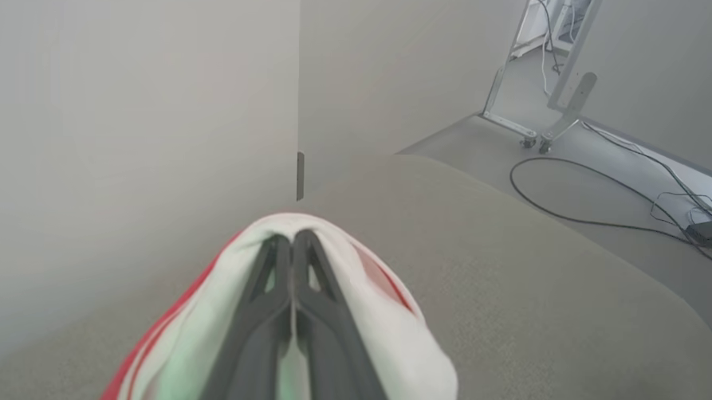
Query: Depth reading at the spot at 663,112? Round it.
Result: 134 centimeters.
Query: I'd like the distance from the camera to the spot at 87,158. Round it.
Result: 47 centimeters.
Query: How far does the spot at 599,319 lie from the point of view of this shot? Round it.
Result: 50 centimeters.
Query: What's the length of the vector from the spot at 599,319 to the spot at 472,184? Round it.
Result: 26 centimeters.
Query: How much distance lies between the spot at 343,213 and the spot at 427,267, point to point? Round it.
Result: 14 centimeters.
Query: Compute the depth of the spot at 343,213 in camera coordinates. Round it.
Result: 57 centimeters.
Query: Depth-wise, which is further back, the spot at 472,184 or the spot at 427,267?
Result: The spot at 472,184.
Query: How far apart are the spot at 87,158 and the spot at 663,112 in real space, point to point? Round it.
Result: 160 centimeters.
